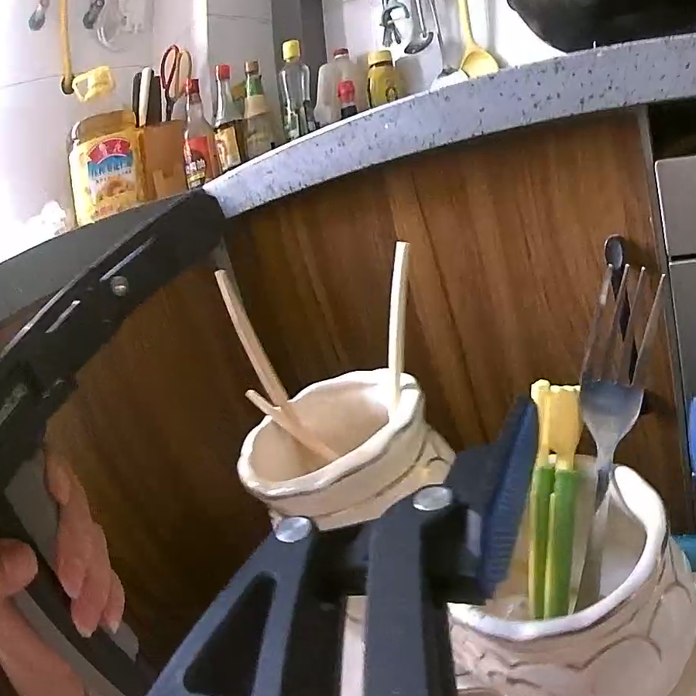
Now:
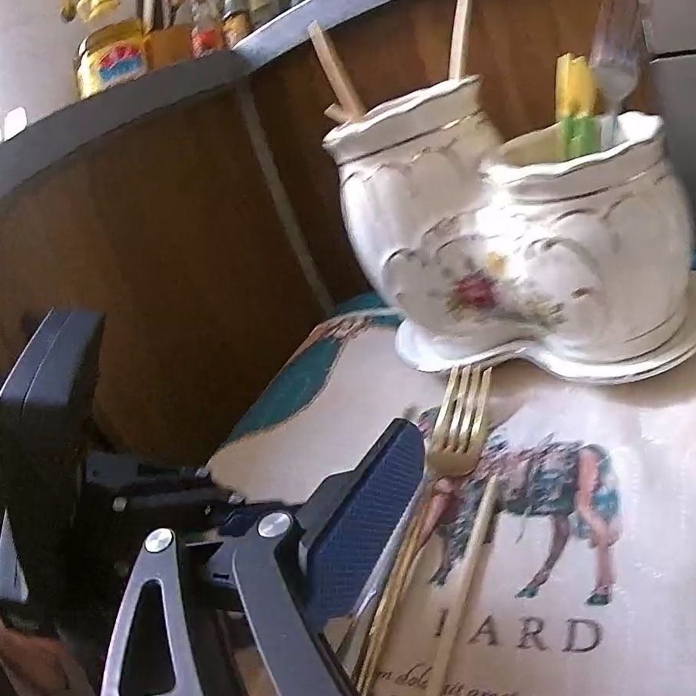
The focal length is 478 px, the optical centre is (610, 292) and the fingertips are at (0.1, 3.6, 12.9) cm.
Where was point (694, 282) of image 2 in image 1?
out of view
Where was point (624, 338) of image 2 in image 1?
out of view
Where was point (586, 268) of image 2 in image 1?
out of view
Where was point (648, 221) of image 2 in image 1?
[639, 660]
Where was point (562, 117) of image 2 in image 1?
[538, 468]
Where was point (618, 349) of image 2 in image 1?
out of view
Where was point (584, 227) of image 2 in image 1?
[557, 677]
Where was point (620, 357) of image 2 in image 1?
out of view
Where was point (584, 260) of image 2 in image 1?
out of view
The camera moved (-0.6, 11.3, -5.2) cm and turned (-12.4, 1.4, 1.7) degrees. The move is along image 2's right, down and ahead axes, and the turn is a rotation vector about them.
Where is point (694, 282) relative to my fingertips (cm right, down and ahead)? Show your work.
Same point in image 1: out of view, so can't triangulate
Estimated depth ~ 25.0 cm
Right of the camera = (x - centre x) * depth / focal length = (694 - 610) * 25.0 / 478 = 4.4 cm
Down from the camera = (y - centre y) * depth / focal length = (282 - 292) * 25.0 / 478 = -0.5 cm
From the fingertips = (right, down, depth) - fingertips = (4.4, -0.5, 25.0) - (0.1, 3.6, 12.9) = (4.3, -4.1, 12.1) cm
Between the fingers? no
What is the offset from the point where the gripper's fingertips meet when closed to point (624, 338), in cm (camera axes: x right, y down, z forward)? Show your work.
Same point in image 1: out of view, so can't triangulate
Estimated depth ~ 21.1 cm
Right of the camera = (x - centre x) * depth / focal length = (624 - 610) * 21.1 / 478 = 0.6 cm
Down from the camera = (y - centre y) * depth / focal length = (338 - 292) * 21.1 / 478 = 2.0 cm
From the fingertips = (right, down, depth) - fingertips = (0.6, 2.0, 21.1) - (0.1, 3.6, 12.9) = (0.5, -1.6, 8.2) cm
Between the fingers? no
